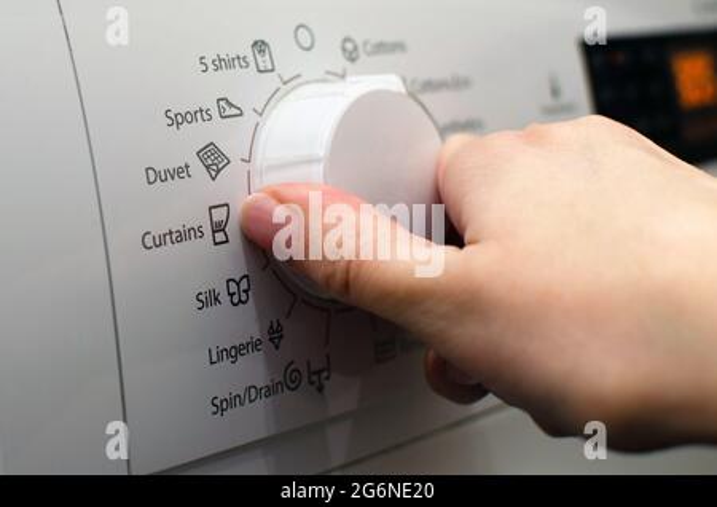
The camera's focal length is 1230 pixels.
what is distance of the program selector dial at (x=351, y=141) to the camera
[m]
roughly 0.352 metres

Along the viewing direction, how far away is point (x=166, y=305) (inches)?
roughly 13.3 inches

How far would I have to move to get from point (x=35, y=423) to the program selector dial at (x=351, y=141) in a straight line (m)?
roughly 0.117 metres

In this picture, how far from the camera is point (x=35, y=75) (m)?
roughly 0.318 metres

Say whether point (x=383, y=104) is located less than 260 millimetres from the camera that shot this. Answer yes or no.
no

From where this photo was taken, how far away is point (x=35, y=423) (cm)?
roughly 31.8 centimetres

